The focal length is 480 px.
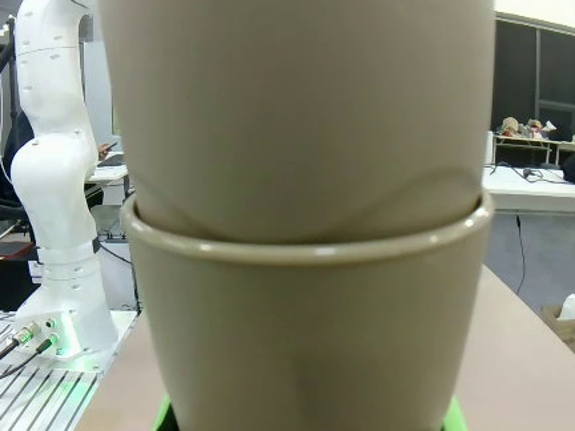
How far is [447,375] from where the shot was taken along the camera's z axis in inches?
3.50

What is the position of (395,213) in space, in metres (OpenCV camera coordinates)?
(0.016, 0.000, 0.070)

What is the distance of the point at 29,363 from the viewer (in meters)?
0.74

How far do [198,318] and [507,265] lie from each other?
11.732 ft

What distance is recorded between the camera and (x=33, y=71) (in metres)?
0.66

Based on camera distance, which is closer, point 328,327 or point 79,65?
point 328,327

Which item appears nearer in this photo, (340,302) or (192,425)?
(340,302)

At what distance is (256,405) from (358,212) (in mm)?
40

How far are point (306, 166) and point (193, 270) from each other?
2.4cm

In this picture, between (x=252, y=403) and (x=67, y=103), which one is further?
(x=67, y=103)

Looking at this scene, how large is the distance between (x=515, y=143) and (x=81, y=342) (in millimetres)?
5748

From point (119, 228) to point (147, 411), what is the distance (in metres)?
2.07

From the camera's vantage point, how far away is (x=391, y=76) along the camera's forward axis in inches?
2.48

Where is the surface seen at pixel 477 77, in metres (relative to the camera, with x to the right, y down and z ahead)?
(0.030, -0.022, 0.071)

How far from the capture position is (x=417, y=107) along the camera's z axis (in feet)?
0.21

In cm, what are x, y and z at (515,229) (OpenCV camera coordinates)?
(208.3, 10.9, 406.1)

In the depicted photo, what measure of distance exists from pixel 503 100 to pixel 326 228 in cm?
672.8

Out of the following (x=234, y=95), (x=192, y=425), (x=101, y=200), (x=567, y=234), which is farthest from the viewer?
(x=567, y=234)

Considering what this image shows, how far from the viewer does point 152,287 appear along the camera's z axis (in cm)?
8.2

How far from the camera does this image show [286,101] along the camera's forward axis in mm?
63

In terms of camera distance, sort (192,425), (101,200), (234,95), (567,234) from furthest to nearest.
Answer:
1. (567,234)
2. (101,200)
3. (192,425)
4. (234,95)

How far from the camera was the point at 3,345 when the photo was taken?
2.557 ft

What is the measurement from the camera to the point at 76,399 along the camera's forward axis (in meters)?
0.66
